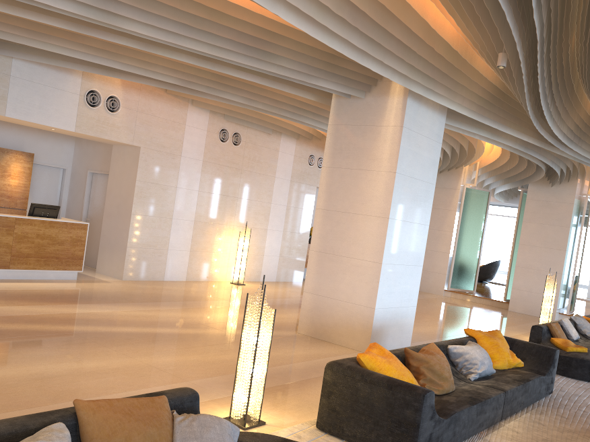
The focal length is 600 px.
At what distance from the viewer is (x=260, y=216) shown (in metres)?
14.5

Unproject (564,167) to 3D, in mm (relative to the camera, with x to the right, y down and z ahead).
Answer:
(5934, -1172, 13101)

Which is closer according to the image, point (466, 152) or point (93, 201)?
point (93, 201)

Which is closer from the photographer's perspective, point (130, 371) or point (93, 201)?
point (130, 371)

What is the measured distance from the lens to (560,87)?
739cm

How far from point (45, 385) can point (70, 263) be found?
19.8 ft

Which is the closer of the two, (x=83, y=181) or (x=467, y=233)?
(x=83, y=181)

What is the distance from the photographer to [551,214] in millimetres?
15919

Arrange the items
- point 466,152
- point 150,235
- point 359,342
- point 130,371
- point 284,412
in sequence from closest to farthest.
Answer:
1. point 284,412
2. point 130,371
3. point 359,342
4. point 150,235
5. point 466,152

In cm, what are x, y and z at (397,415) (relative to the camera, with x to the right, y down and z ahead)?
(75, 144, 435)

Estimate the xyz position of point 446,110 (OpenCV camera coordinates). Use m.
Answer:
(2.29, -1.67, 9.03)

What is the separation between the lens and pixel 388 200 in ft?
26.6

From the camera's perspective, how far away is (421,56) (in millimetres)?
6909

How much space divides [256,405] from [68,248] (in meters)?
7.01

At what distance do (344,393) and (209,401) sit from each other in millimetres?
1278

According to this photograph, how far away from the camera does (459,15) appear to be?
5.73 meters

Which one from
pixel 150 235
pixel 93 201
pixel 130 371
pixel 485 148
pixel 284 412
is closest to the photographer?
pixel 284 412

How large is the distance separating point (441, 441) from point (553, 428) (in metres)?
1.89

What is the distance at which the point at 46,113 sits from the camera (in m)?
10.0

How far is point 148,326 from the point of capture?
25.7 ft

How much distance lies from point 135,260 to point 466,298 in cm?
1009

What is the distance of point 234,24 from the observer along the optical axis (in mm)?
6972

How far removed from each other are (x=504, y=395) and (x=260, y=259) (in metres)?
9.45
